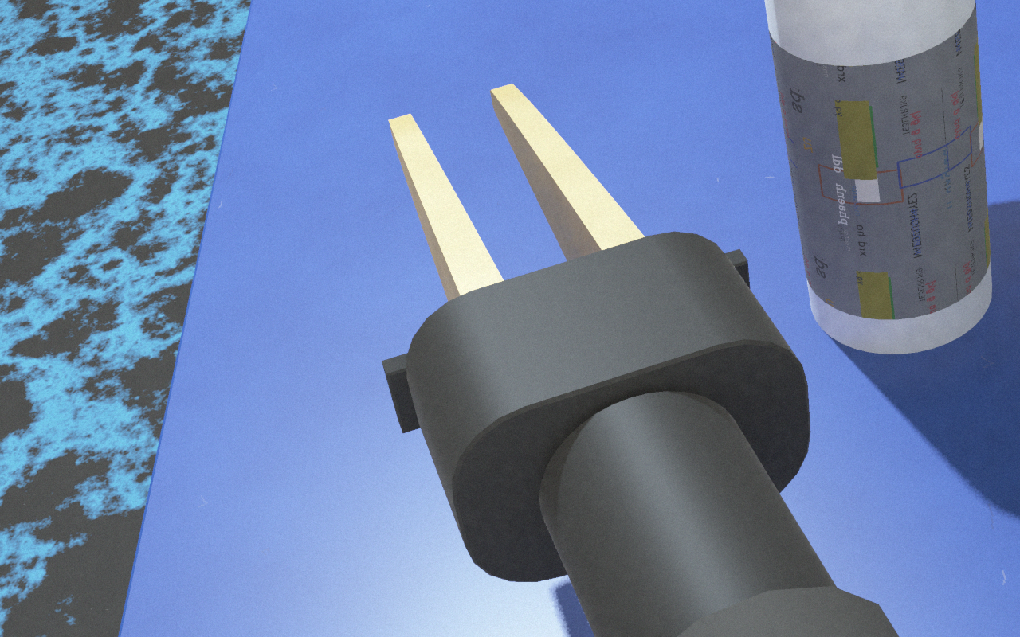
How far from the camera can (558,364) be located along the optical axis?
34.6cm

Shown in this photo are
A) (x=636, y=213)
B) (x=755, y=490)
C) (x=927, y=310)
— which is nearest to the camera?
(x=755, y=490)

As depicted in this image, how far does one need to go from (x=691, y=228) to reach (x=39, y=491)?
121.6 centimetres

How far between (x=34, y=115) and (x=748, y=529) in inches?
83.07

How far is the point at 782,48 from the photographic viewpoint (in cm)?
47.8

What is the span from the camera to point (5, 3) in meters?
2.570

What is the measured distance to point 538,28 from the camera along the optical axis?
0.739 metres

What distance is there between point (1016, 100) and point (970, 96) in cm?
14.8

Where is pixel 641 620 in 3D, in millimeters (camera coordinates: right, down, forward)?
(24, 55, 303)

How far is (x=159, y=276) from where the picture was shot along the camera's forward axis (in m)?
1.912

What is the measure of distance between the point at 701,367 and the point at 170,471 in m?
0.279

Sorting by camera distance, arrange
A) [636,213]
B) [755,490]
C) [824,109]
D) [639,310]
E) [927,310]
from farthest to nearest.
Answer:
[636,213] > [927,310] > [824,109] > [639,310] > [755,490]

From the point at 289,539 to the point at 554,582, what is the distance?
3.66 inches

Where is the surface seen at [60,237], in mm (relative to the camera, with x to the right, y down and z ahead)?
(-549, -99, 2025)

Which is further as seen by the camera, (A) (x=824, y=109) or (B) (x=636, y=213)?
(B) (x=636, y=213)

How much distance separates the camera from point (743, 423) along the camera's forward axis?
14.06 inches

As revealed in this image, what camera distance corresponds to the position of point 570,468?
0.336 m

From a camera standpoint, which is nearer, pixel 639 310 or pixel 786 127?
pixel 639 310

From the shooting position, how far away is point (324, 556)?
1.715 ft

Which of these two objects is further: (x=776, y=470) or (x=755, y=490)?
(x=776, y=470)

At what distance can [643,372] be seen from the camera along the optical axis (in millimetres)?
340

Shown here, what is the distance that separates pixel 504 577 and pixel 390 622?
140mm

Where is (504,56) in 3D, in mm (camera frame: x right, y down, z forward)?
(-2, -115, 727)
